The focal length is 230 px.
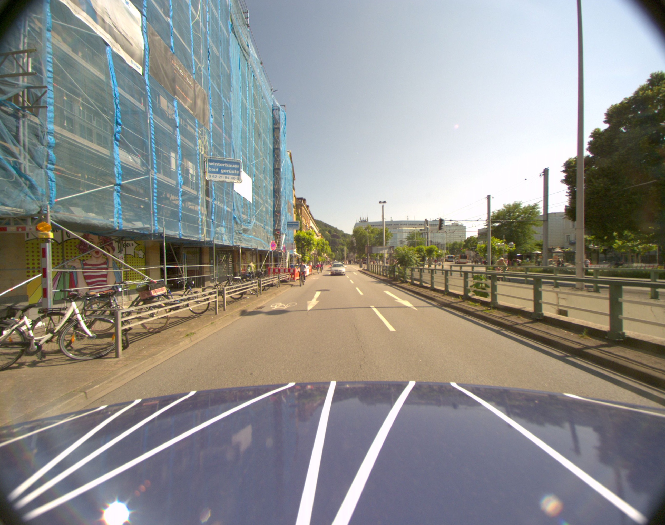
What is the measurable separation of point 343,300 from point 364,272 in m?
23.3

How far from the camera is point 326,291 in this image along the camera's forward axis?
13668 millimetres

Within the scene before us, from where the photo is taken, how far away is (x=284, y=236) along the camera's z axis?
2711 cm

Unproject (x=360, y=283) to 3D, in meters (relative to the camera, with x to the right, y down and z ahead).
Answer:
(2.16, 1.46, 18.72)

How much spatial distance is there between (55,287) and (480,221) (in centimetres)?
2725

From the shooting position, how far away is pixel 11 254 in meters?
5.83

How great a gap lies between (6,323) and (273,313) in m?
5.48

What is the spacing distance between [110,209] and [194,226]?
12.1 feet

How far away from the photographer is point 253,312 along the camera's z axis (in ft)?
27.5

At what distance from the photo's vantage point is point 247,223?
53.5ft

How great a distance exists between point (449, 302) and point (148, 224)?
11289 millimetres

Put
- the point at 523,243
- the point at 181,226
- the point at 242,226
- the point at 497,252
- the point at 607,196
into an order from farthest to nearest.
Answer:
the point at 523,243, the point at 497,252, the point at 607,196, the point at 242,226, the point at 181,226

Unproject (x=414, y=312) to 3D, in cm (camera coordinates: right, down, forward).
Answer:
(284, 165, 823)

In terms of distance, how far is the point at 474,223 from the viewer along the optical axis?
22071 mm

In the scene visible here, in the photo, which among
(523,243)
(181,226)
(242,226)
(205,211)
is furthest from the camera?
(523,243)

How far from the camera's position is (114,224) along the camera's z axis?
652 centimetres

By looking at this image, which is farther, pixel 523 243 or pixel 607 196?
pixel 523 243

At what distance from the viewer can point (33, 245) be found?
6403mm

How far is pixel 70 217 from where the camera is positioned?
5.52 m

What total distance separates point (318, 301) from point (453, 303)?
5.45 meters

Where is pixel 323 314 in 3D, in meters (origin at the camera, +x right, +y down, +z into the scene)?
(-0.35, 1.62, 7.65)

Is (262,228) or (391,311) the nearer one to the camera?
(391,311)

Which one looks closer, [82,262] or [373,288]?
[82,262]
